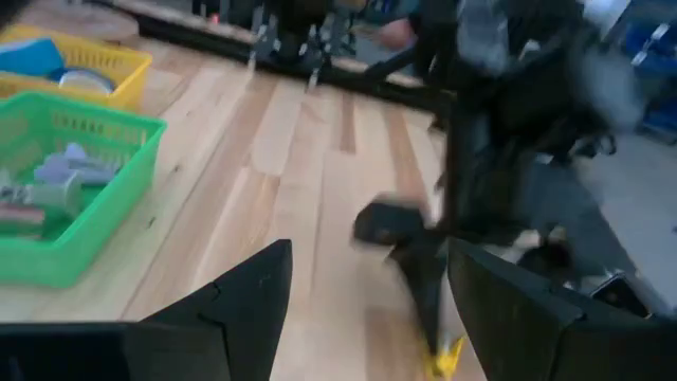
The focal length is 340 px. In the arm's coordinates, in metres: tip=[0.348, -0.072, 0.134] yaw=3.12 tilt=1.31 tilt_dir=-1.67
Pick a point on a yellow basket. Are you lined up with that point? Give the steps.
Yellow basket: at (123, 64)
Spot straight below the gripper: below the picture
Gap right in the picture ≈ -0.241 m
Gap up in the picture ≈ 0.317 m
Picture right, in the arm's axes = (cos(yaw), sin(yaw)) = (cos(3.12), sin(3.12)) = (-1.000, 0.022)
Picture up, in the arm's axes = (-sin(yaw), cos(yaw)) = (-0.022, -1.000)
Move = gap right · picture right + gap up · picture up = -0.241 · (-1.000, 0.022) + 0.317 · (-0.022, -1.000) = (0.234, -0.322) m
New position = tip + move = (0.348, -0.072) + (0.234, -0.322) = (0.582, -0.394) m
Distance to move = √(0.234² + (-0.322)²) = 0.398 m
Lined up (within 0.02 m)? 0.398 ≥ 0.02, so no
